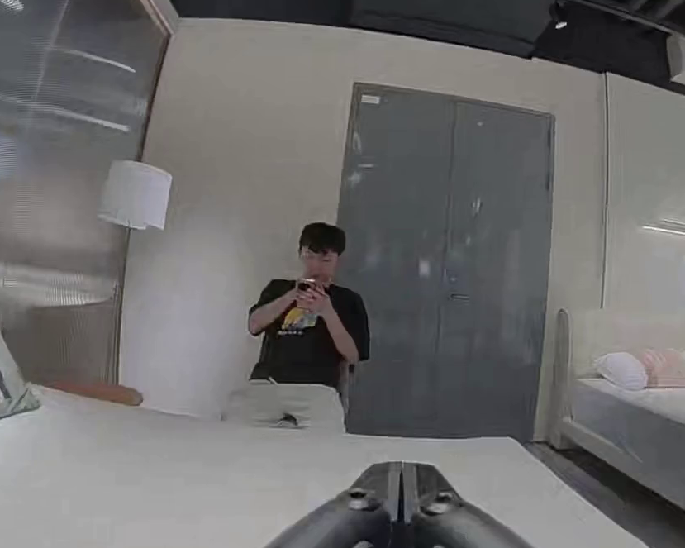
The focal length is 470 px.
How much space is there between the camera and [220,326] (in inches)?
116.28

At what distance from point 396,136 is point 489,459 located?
236.3 cm

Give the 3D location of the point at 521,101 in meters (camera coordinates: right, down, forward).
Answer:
(1.272, -1.260, 3.077)

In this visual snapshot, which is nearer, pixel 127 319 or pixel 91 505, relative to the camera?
pixel 91 505

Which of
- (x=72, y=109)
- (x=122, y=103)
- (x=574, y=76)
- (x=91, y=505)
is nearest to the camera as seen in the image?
(x=91, y=505)

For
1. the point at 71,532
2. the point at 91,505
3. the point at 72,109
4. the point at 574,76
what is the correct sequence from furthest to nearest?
the point at 574,76
the point at 72,109
the point at 91,505
the point at 71,532

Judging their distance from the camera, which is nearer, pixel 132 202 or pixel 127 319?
pixel 132 202

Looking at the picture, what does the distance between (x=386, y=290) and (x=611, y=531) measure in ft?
7.690

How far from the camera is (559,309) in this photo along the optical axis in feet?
9.786

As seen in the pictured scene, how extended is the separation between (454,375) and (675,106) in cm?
287.5

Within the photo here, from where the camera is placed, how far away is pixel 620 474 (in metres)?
2.175

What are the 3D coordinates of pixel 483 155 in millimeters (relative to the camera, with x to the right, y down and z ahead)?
(960, -818, 3062)

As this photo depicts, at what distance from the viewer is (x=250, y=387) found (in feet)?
5.668

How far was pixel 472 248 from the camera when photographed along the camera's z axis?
3.038m

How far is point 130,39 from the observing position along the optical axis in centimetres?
259.2

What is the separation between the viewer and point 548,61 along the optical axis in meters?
3.095

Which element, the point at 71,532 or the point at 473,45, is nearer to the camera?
the point at 71,532

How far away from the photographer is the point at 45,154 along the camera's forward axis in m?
1.976

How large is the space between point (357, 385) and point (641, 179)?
8.532ft

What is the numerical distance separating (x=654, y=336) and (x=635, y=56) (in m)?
2.314

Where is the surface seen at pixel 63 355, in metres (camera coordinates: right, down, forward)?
(-1.533, 0.436, 2.281)

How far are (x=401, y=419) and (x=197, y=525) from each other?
240.1 cm

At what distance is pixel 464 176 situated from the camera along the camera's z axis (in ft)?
10.031
